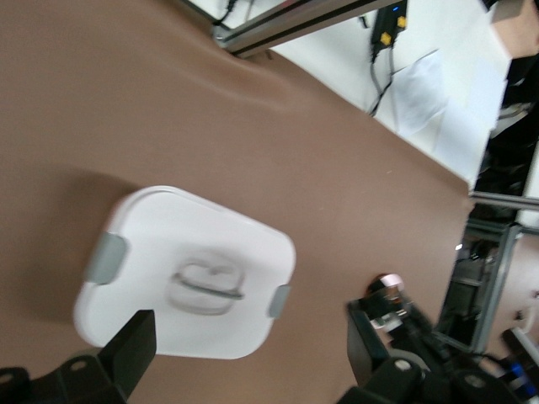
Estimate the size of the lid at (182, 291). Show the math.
Physical size ≈ 24.1 cm
Opposite edges: (159, 354), (215, 203)
Size in pixels = sqrt((215 - 159)^2 + (354 - 203)^2) = 161 px
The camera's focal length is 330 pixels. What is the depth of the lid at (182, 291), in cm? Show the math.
Depth = focal length * physical size / size in pixels = 330 * 24.1 / 161 = 49.4 cm
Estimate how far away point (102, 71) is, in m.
0.510
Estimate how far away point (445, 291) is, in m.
1.324
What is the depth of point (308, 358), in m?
0.903
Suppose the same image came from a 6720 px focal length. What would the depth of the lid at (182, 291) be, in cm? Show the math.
Depth = focal length * physical size / size in pixels = 6720 * 24.1 / 161 = 1005.9 cm
